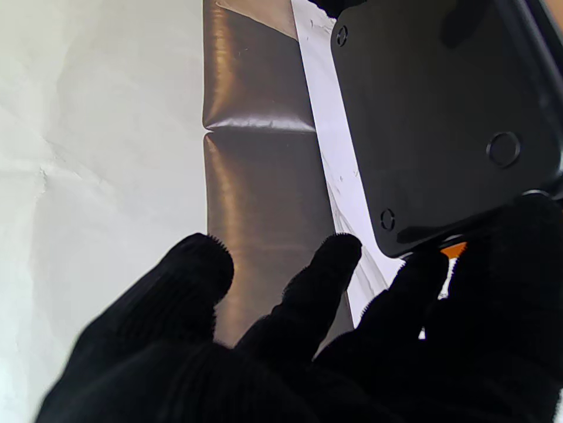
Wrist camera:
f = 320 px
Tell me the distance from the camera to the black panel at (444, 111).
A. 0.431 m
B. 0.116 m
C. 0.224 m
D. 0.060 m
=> B
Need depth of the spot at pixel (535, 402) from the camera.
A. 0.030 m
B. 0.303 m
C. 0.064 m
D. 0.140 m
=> C
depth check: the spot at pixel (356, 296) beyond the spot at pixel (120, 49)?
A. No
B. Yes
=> A
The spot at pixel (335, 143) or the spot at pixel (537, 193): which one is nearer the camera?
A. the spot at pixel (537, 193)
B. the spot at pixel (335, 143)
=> A
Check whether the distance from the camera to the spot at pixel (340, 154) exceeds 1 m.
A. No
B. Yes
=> A
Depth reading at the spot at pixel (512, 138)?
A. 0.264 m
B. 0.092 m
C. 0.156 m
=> B
